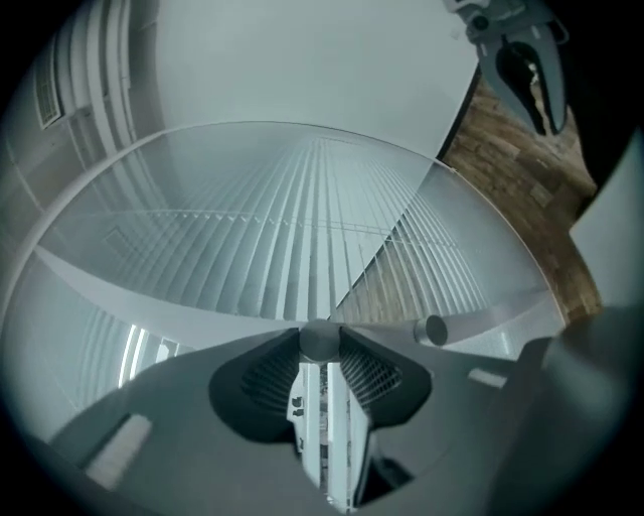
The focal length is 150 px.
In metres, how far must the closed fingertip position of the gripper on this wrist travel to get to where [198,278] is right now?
0.15

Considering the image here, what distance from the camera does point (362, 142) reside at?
0.63m

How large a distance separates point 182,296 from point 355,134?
101.2 centimetres

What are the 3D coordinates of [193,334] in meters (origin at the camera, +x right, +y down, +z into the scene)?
(-0.098, 0.060, 0.089)

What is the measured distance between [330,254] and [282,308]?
9.5 cm

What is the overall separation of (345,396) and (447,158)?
1.68 m

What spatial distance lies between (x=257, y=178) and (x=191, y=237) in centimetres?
18.7

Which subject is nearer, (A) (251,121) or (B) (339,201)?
(B) (339,201)

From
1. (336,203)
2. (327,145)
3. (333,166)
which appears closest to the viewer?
(336,203)

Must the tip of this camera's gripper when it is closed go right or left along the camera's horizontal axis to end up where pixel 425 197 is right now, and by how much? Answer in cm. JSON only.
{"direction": "right", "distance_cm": 31.0}

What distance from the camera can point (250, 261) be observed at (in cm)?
17.1

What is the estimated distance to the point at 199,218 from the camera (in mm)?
199

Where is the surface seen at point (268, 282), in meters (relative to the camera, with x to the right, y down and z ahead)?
(-0.059, 0.029, 0.162)

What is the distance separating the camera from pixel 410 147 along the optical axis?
30.18 inches

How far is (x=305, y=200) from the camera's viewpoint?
0.27 m

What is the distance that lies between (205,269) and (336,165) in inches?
16.23

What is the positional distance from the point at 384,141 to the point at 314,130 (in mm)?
441

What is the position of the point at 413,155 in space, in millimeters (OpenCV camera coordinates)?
(541, -597, 723)

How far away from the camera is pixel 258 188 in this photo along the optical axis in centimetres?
26.9

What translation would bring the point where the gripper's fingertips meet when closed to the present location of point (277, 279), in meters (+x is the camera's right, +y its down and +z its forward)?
(-0.058, -0.027, 0.057)

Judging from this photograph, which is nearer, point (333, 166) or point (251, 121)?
point (333, 166)

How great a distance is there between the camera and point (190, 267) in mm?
149

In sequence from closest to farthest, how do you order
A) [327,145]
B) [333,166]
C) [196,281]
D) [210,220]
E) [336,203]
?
[196,281] → [210,220] → [336,203] → [333,166] → [327,145]

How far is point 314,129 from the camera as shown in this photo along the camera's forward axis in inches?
25.51

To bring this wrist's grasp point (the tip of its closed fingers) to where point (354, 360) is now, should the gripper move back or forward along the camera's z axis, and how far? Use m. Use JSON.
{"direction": "back", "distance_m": 0.028}

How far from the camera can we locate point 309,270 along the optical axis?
182 millimetres

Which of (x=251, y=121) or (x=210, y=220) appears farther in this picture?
(x=251, y=121)
